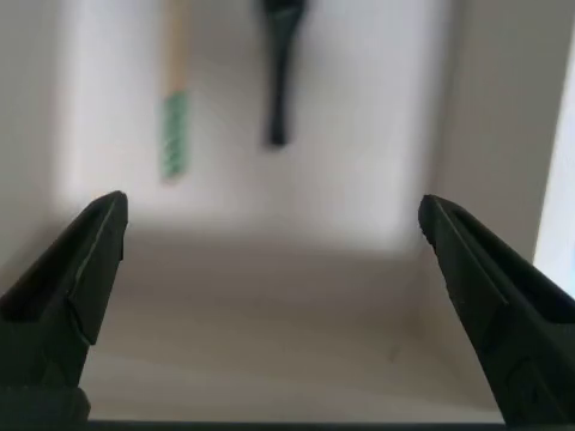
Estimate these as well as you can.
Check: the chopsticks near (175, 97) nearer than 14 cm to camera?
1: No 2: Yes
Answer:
1: No
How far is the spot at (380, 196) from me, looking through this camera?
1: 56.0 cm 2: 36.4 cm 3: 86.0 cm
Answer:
2: 36.4 cm
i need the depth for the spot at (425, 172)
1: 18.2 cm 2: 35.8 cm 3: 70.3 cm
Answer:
2: 35.8 cm
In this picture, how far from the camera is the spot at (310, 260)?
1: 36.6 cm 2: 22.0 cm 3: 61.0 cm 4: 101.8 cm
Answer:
1: 36.6 cm
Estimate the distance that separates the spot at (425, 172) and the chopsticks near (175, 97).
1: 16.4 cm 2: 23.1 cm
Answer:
2: 23.1 cm
